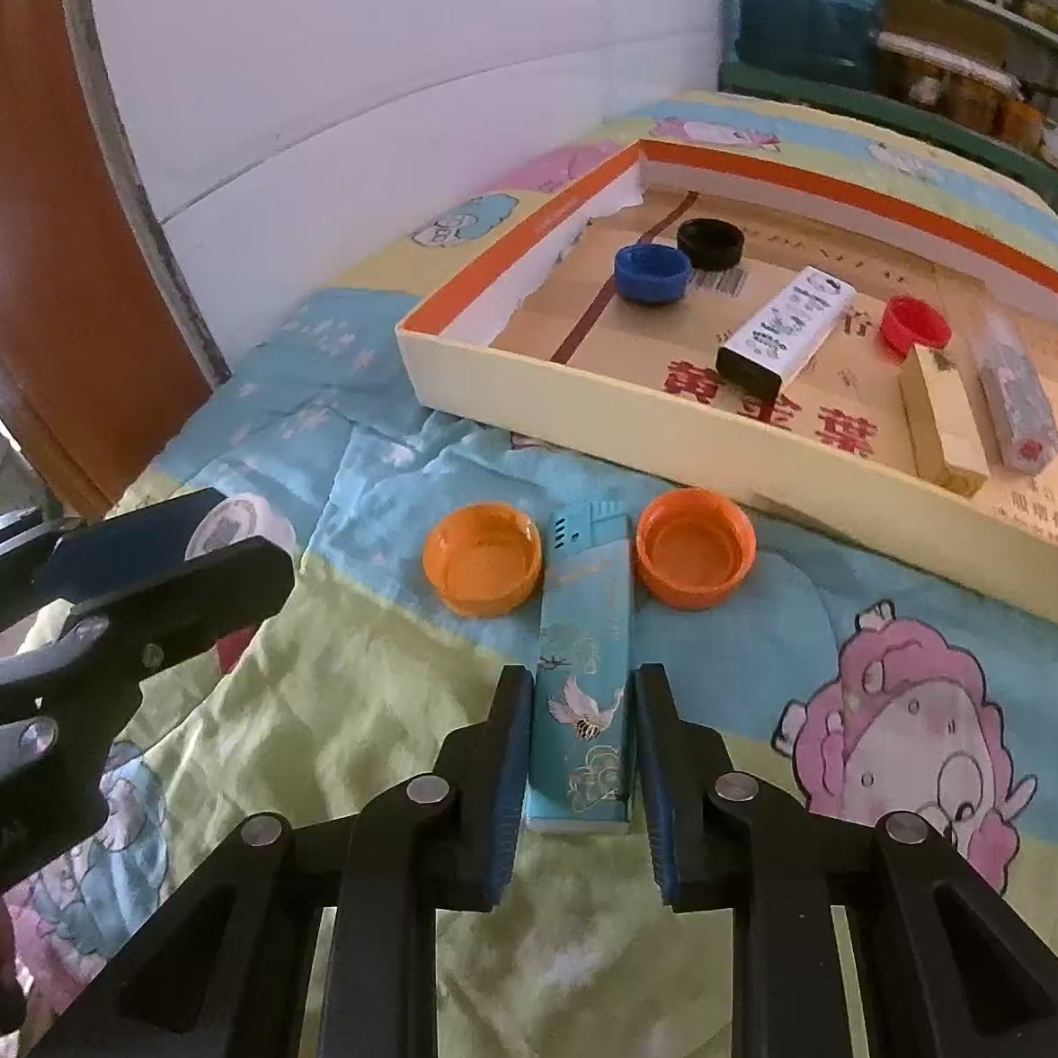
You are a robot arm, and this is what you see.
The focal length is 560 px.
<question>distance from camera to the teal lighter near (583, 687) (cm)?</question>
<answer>It's about 11.7 cm away.</answer>
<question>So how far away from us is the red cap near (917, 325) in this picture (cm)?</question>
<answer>19.0 cm or so.</answer>
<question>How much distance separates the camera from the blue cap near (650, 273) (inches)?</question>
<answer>I'd say 8.2 in.</answer>
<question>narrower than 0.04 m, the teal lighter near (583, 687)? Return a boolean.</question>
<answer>true</answer>
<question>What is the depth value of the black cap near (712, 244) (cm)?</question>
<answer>Somewhere near 22.0 cm.</answer>
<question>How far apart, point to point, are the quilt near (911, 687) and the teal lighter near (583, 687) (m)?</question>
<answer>Best guess: 0.085 m.</answer>
